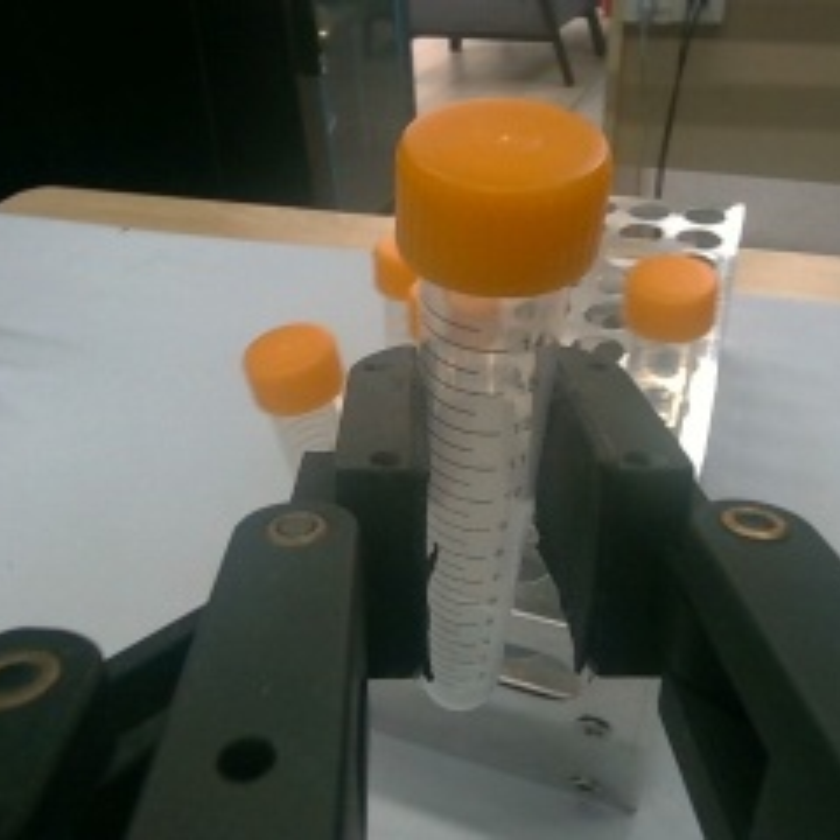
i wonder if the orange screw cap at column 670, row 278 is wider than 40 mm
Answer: Nope
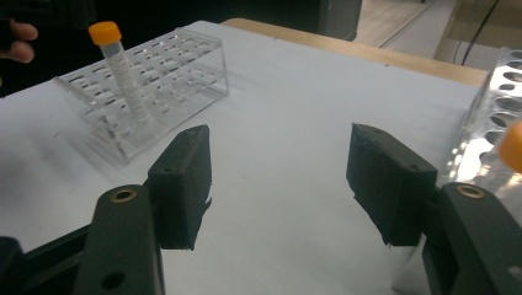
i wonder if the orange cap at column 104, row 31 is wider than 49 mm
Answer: Nope
